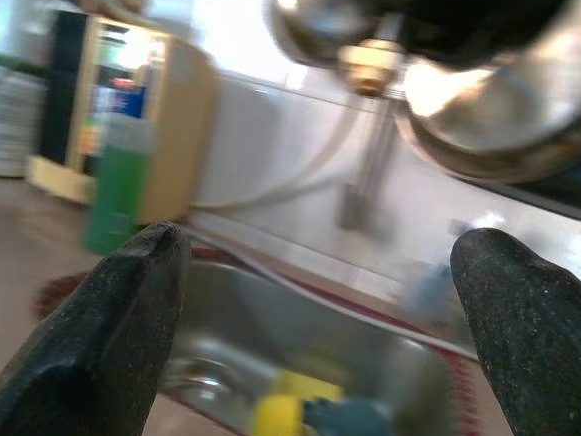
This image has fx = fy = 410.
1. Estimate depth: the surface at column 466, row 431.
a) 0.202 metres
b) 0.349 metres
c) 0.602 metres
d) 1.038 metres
b
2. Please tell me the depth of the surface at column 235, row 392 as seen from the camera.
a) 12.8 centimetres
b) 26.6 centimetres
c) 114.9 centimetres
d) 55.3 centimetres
d
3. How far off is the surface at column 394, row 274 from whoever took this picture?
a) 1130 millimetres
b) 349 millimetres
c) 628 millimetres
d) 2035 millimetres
c
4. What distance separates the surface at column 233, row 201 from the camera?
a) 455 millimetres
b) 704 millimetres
b
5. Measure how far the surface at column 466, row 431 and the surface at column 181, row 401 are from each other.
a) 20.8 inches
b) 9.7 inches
b
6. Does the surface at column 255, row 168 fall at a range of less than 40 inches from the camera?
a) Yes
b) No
a
